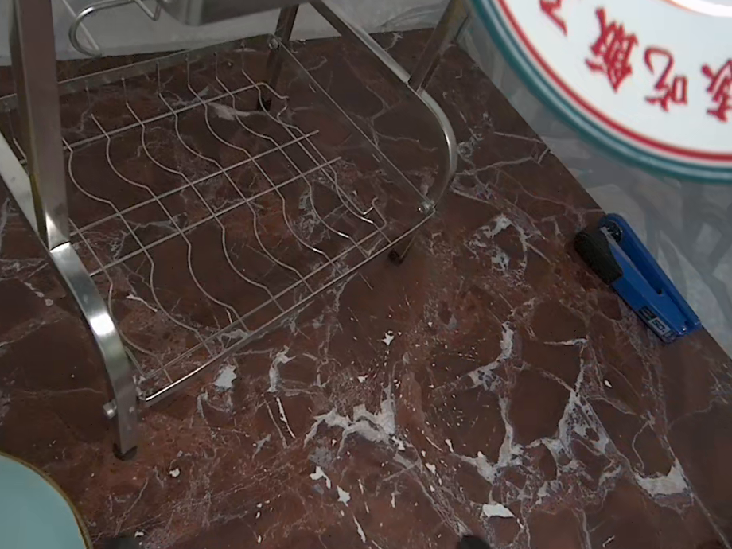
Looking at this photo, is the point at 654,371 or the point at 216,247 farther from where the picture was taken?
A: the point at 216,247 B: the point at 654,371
B
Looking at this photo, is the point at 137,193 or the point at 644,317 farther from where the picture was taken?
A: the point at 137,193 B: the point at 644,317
B
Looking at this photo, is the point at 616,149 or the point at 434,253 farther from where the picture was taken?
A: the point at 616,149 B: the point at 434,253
B
